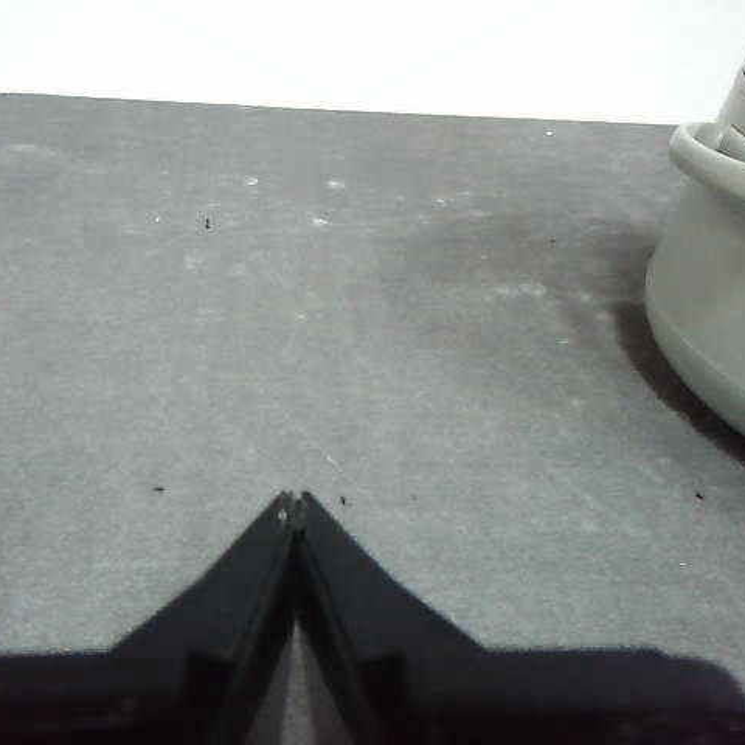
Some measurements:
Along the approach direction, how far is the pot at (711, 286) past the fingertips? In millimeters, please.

189

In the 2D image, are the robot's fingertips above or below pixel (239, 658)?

above

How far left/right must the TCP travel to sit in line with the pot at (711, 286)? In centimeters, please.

right by 17.6

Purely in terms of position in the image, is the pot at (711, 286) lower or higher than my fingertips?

higher

